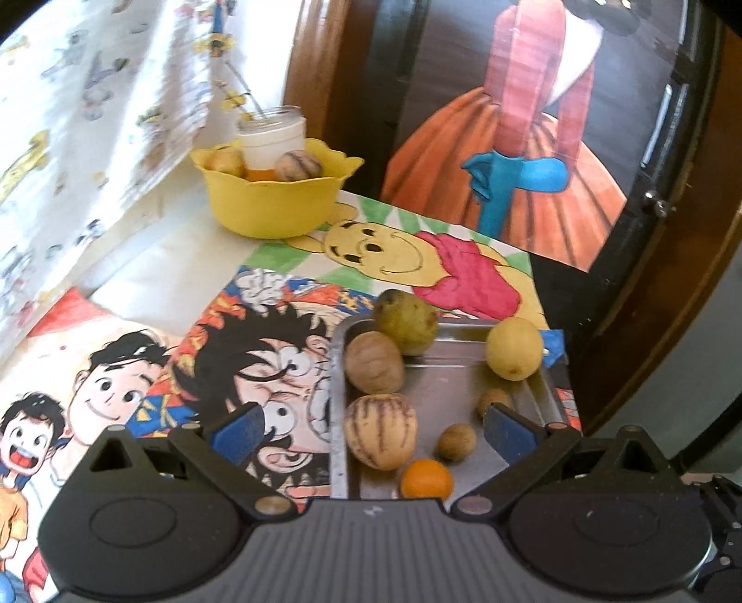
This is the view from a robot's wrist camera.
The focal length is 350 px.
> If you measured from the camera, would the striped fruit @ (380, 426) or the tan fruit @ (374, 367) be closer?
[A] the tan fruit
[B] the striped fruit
[B]
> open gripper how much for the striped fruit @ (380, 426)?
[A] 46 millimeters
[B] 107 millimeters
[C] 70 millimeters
[A]
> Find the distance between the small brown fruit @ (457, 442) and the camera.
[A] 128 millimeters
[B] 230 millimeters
[B]
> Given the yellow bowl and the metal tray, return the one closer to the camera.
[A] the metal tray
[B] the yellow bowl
[A]
